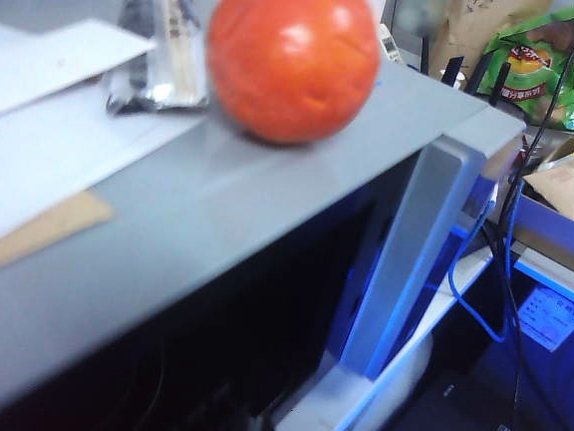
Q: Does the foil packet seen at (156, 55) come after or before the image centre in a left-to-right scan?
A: before
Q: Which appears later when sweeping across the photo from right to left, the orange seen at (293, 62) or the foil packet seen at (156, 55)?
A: the foil packet
